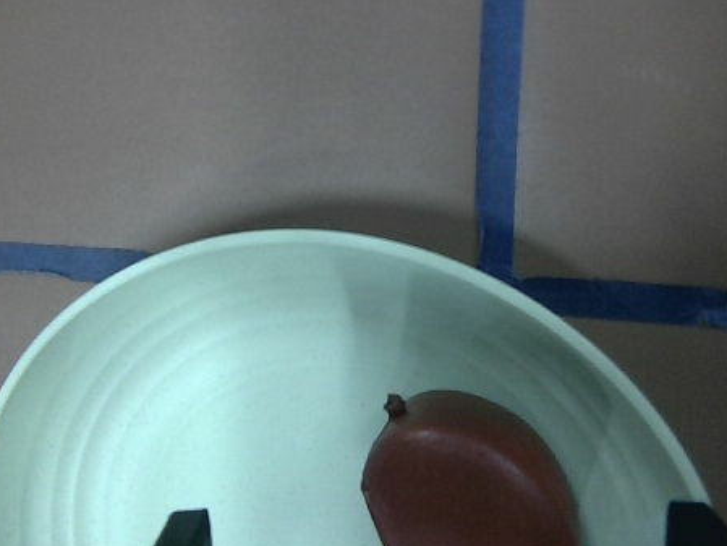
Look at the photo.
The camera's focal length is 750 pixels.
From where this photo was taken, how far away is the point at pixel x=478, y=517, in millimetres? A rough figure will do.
162 millimeters.
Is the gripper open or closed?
Open, tips wide apart
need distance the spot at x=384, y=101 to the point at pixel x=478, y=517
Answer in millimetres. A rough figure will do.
Estimated: 101 millimeters.
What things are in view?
A pale green bowl or plate holding a dark reddish-brown fruit-like object with a short stem, blue tape on a brownish-grey surface, and dark gripper tips at the bottom edge.
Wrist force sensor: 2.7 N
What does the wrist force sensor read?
The wrist force sensor reads 2.7 N.
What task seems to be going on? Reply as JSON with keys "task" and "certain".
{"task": "picking up or placing a reddish-brown fruit-like object in a pale green dish", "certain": false}
